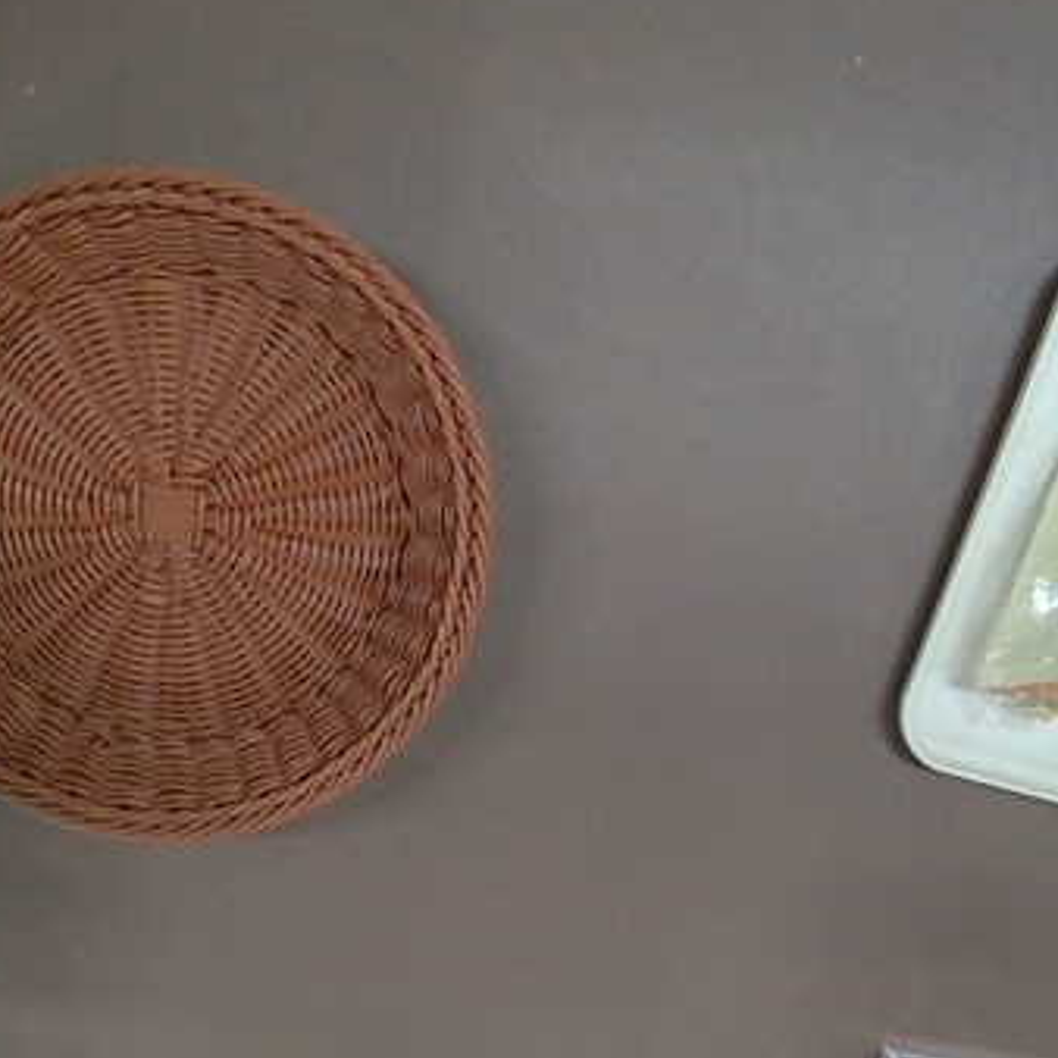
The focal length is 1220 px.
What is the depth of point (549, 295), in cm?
56.3
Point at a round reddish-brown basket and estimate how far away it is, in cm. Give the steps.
Position in the image: (154, 483)
Edges: (153, 173), (153, 837)
Apparent size = 837 - 173 = 664 px
Physical size ≈ 29.2 cm
Depth = focal length * physical size / apparent size = 1220 * 29.2 / 664 = 53.7 cm
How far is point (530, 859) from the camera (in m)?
0.630
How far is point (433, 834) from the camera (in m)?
0.625
